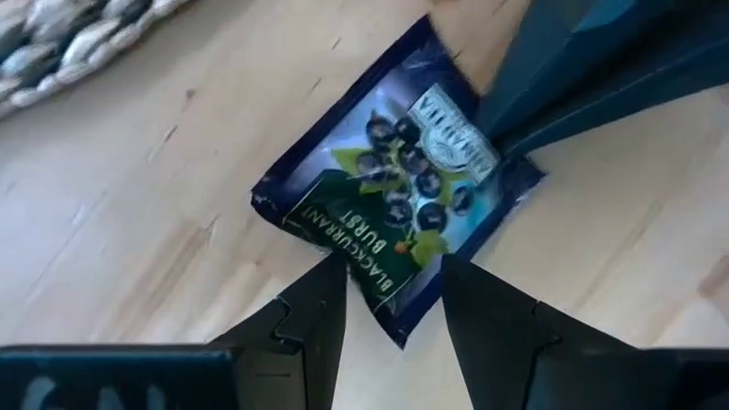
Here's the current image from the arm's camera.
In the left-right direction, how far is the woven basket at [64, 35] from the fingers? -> 8.0 cm left.
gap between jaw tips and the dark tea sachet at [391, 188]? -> 2.5 cm.
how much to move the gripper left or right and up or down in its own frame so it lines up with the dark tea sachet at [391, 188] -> 0.3 cm left / 2.3 cm up.
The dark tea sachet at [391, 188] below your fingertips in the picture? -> No.
